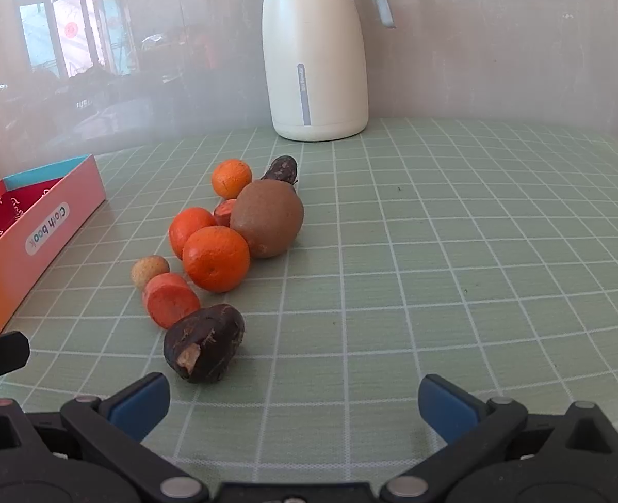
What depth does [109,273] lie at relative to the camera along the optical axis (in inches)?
11.02

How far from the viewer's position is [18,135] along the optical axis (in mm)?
594

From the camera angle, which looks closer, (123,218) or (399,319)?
(399,319)

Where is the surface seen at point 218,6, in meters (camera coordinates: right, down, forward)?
(-0.133, -0.378, 0.488)

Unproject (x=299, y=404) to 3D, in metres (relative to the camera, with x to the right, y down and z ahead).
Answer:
(-0.004, 0.071, 0.170)

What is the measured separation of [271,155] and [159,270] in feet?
0.820

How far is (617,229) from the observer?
266 millimetres

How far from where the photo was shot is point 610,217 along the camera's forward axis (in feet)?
0.929

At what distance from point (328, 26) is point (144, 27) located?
32.0 cm

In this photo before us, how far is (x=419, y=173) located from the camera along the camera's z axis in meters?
0.375

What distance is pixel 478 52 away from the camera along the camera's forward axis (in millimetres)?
495

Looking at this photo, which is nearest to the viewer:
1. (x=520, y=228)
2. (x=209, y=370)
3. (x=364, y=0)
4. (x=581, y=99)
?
(x=209, y=370)

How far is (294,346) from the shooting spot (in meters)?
0.203

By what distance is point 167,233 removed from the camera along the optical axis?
321 mm

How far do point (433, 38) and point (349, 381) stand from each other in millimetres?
525

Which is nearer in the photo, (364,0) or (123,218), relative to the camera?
(123,218)

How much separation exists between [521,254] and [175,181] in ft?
1.196

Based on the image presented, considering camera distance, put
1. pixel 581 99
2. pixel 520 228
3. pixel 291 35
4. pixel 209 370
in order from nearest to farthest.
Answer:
pixel 209 370, pixel 520 228, pixel 291 35, pixel 581 99

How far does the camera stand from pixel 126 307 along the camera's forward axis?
24.3 centimetres

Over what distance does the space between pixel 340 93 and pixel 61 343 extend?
39.7 centimetres

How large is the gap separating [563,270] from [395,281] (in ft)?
0.417

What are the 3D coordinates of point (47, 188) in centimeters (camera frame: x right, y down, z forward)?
(-33.0, -8.8, 40.1)

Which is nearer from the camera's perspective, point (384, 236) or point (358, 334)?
point (358, 334)
